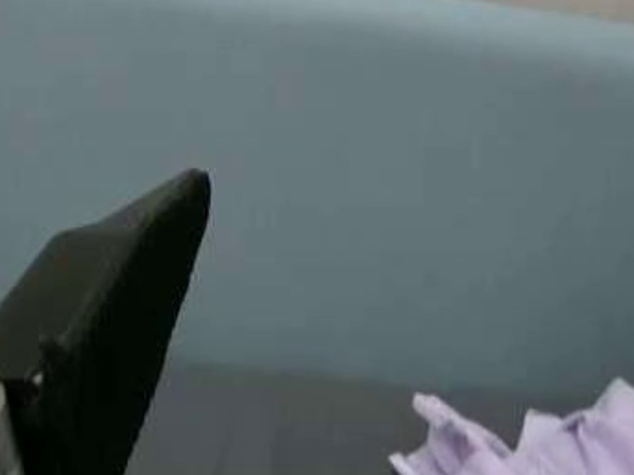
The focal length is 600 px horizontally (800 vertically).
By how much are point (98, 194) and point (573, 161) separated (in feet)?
1.897

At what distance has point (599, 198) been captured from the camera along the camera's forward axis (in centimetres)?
71.0

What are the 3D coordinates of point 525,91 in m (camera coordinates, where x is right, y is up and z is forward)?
(0.252, 0.132, 0.693)

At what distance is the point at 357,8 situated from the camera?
700 mm

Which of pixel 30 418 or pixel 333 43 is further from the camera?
pixel 333 43

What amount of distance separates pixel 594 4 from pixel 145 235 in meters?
0.834

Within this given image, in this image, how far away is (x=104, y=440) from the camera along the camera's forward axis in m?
0.097

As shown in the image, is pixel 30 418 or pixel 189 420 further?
pixel 189 420

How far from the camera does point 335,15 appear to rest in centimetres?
69.9

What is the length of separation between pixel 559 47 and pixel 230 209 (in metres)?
0.426

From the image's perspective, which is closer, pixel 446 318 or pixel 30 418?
pixel 30 418

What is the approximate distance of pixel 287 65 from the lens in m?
0.707

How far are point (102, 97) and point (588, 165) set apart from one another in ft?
1.929

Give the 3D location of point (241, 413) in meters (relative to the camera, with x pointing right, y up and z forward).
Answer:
(-0.077, -0.138, 0.652)

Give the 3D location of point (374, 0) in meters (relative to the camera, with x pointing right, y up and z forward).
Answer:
(0.070, 0.213, 0.706)

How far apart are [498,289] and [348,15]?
0.315 m

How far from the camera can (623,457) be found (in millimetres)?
474

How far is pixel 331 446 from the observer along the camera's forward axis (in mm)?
618

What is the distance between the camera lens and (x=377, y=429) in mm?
649

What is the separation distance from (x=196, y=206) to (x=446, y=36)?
2.022 ft

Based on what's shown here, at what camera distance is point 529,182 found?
28.04 inches
